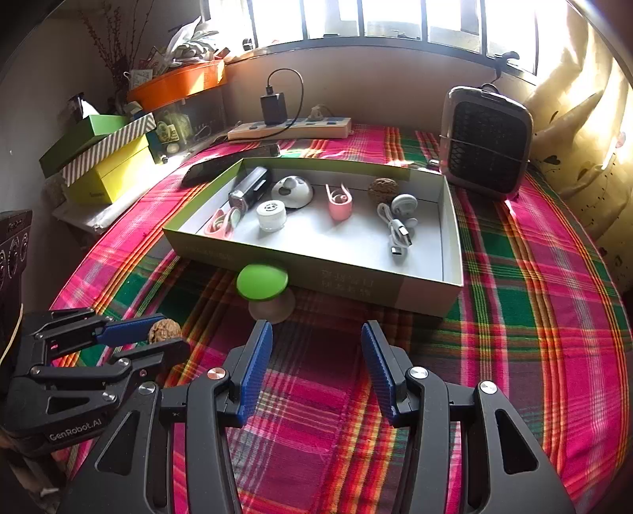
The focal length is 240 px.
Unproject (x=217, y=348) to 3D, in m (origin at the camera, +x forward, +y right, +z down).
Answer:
(0.148, -0.065, 0.056)

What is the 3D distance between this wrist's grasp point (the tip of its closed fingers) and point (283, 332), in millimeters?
34

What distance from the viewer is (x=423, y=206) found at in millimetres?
229

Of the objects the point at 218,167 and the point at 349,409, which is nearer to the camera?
the point at 349,409

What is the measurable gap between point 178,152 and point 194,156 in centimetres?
10.5

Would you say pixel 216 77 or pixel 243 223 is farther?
pixel 216 77

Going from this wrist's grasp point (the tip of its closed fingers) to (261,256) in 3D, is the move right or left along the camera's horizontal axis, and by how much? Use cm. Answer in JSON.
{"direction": "left", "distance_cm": 3.7}

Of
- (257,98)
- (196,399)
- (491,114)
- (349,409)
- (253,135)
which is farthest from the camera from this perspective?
(257,98)

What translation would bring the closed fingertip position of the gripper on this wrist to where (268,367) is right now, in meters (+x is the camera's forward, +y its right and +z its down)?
(0.009, -0.029, 0.025)

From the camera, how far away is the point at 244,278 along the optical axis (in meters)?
0.148

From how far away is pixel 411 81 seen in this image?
0.384 m

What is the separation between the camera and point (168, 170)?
0.413m

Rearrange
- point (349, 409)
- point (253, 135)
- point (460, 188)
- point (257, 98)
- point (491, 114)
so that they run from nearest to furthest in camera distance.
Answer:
1. point (349, 409)
2. point (491, 114)
3. point (460, 188)
4. point (253, 135)
5. point (257, 98)

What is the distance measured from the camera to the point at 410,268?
17.8 cm

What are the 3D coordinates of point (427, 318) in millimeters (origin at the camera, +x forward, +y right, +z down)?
(149, 75, 36)

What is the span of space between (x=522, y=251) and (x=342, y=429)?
231mm

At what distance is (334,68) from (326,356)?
1.904 feet

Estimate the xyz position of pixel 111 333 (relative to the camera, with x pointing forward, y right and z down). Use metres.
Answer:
(0.118, -0.138, 0.046)

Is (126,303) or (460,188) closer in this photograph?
(126,303)

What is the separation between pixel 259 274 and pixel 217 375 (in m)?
0.081

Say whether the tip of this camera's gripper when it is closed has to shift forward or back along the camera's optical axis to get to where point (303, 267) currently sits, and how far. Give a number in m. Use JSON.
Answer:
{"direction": "forward", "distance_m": 0.024}

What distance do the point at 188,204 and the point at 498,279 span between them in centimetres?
29.2

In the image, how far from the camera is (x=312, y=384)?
0.129 metres

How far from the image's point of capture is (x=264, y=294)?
0.453ft

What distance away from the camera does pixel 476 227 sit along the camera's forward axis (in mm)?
208

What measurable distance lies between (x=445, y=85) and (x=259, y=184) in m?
0.464

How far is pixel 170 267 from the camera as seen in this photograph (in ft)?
0.676
